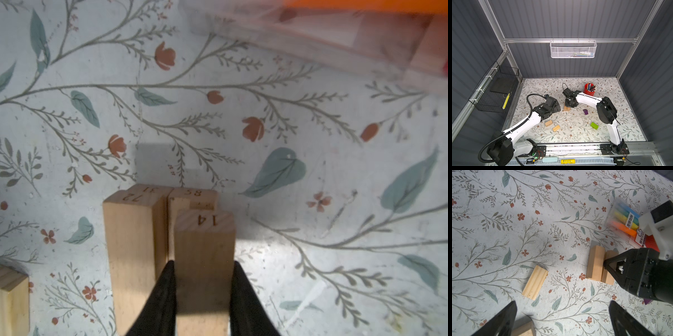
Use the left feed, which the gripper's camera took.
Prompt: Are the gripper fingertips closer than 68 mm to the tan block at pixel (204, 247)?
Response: Yep.

